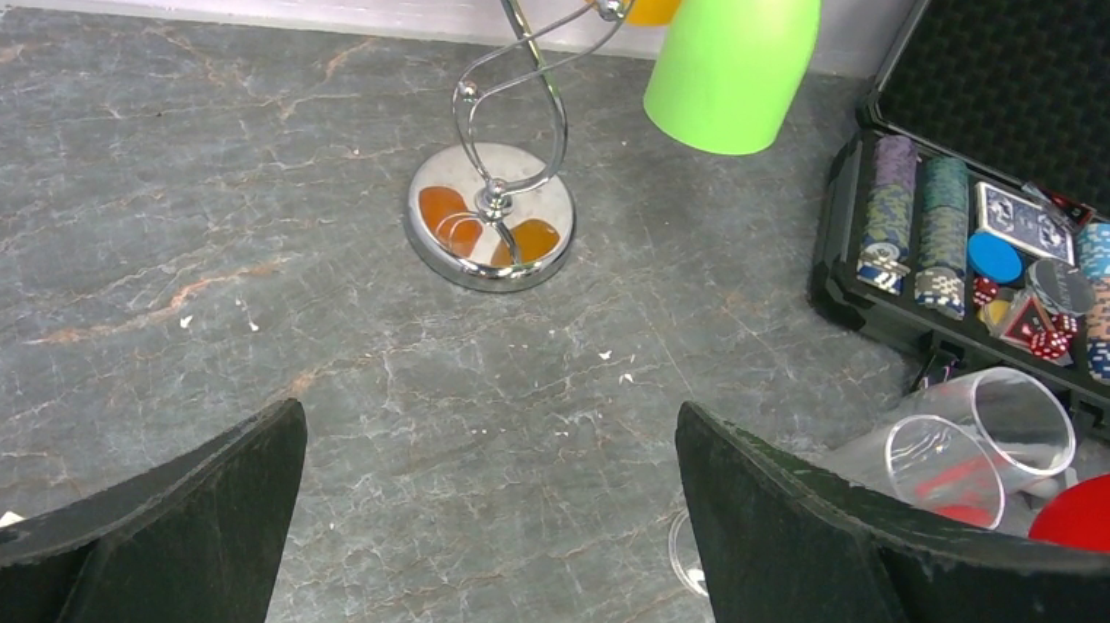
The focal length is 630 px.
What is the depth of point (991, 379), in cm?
33.3
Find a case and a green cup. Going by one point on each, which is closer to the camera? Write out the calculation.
Case: at (992, 82), depth ≈ 59.1 cm
Green cup: at (743, 34), depth ≈ 31.6 cm
Compare the depths: 31.6 < 59.1
Closer to the camera: green cup
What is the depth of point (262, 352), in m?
0.453
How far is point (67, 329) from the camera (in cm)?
43.5
